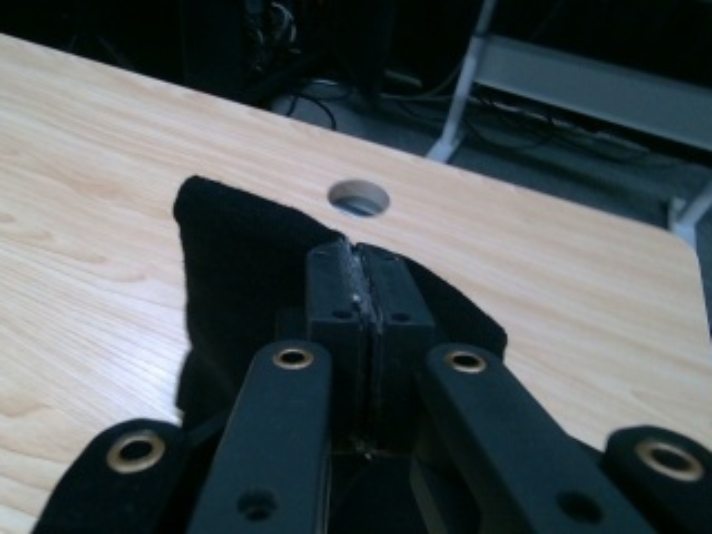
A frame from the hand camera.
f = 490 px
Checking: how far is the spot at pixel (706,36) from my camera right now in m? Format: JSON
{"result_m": 1.289}
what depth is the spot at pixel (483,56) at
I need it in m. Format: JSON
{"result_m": 1.449}
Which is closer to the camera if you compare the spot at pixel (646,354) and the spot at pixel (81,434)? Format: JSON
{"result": "spot at pixel (81,434)"}
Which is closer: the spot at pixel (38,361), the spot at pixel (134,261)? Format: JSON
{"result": "spot at pixel (38,361)"}
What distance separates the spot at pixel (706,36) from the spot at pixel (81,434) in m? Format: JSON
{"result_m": 1.605}
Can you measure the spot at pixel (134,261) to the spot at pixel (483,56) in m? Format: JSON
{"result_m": 1.392}
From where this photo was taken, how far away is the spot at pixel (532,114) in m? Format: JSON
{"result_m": 1.822}
